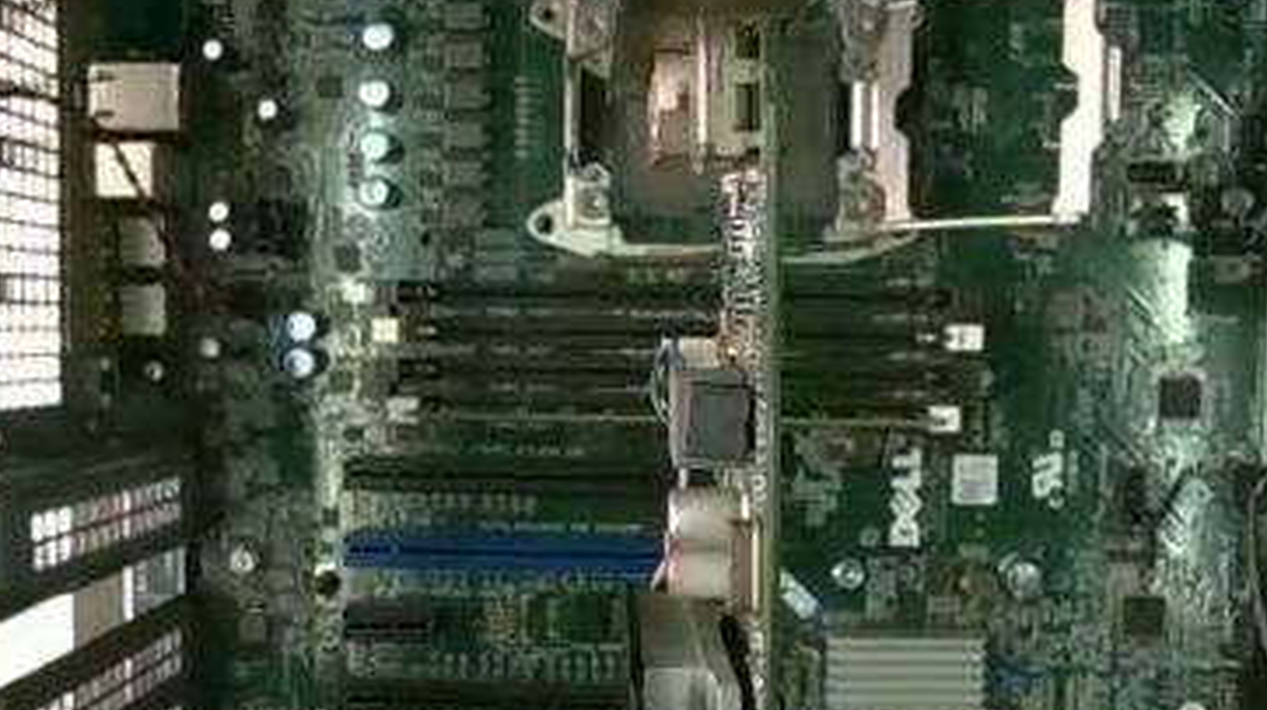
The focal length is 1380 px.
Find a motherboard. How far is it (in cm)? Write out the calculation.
Position in the image: (981, 561)
Endpoints: (152, 337), (1258, 337)
Apparent size = 1258 - 152 = 1106 px
Physical size ≈ 29.3 cm
Distance from the camera = focal length · physical size / apparent size = 1380 · 29.3 / 1106 = 36.6 cm
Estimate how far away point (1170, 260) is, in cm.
36.0
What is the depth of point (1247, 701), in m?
0.363
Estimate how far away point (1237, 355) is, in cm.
36.1
